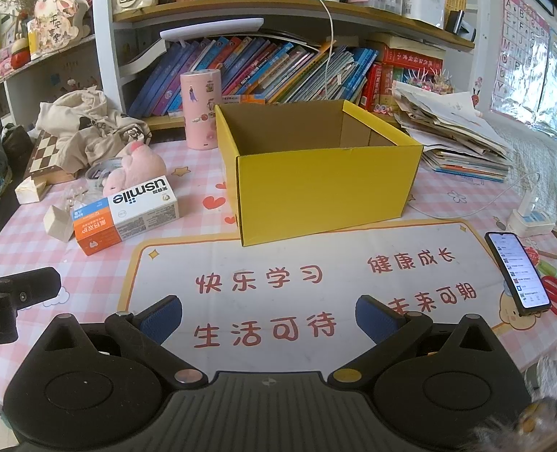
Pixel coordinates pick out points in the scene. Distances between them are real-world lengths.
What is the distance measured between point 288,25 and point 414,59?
368 mm

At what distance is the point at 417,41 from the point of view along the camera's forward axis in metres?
0.55

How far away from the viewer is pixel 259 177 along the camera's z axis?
0.27m

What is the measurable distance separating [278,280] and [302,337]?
73mm

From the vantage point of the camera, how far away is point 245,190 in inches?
10.81

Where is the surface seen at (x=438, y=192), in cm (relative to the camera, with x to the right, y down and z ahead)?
(30.8, -6.7, 45.2)

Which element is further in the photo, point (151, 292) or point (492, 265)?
point (492, 265)

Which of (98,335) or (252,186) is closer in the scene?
(98,335)

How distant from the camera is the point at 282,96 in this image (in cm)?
63.5

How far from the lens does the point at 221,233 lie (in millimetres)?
342

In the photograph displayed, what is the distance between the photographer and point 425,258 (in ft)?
1.05

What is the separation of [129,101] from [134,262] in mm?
513

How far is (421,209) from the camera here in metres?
0.40

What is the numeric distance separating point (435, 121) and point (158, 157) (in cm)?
51.0

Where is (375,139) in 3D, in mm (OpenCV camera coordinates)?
(158, -140, 401)

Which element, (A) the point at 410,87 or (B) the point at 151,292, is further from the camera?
(A) the point at 410,87

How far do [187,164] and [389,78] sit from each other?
1.971ft

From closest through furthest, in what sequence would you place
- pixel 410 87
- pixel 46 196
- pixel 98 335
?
1. pixel 98 335
2. pixel 46 196
3. pixel 410 87

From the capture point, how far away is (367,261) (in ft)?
1.03

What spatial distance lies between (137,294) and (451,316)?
355 millimetres

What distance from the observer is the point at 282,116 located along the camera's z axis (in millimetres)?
432

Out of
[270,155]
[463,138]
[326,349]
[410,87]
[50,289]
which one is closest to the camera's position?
[50,289]

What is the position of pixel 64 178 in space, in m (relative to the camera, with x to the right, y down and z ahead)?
(-0.457, -0.106, 0.441)
